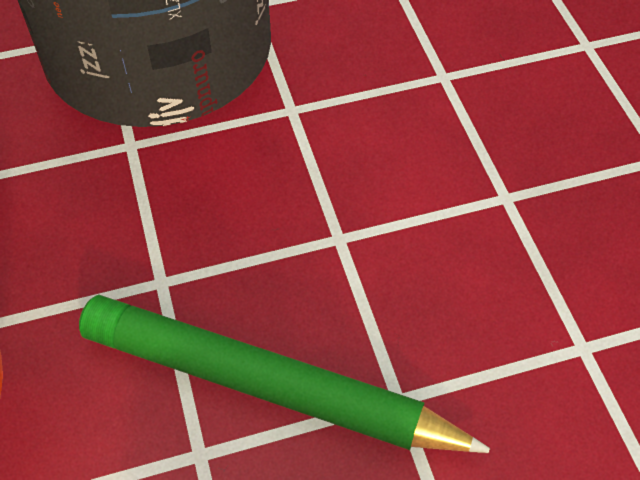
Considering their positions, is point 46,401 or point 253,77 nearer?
point 46,401

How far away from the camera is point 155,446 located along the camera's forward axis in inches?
8.46

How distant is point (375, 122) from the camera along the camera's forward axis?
0.899 ft

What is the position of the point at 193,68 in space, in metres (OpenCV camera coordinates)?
(-0.036, -0.049, 0.251)

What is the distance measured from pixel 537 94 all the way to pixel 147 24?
0.126 meters

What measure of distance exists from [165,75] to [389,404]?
113 mm

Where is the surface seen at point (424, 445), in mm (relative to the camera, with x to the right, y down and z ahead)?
(25, 49, 208)

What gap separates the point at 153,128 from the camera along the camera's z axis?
0.895 ft

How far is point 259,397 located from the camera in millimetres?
216

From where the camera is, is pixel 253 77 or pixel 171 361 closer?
pixel 171 361

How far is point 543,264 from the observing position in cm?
24.4

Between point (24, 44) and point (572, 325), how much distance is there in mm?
199

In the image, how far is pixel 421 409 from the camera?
20.8 centimetres

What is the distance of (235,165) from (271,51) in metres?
0.050

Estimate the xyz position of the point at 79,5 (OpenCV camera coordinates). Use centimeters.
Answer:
(-6.3, -6.1, 22.8)

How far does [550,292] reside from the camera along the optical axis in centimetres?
23.9

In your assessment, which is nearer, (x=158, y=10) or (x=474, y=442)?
(x=474, y=442)

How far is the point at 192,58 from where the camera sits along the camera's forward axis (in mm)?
248

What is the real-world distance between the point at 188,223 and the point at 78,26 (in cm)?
6.2

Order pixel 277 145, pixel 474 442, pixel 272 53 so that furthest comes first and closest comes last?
pixel 272 53 → pixel 277 145 → pixel 474 442

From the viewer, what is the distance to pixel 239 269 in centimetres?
24.4

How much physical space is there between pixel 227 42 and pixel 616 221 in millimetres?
124

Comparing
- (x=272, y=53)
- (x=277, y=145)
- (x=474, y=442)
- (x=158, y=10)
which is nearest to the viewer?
(x=474, y=442)
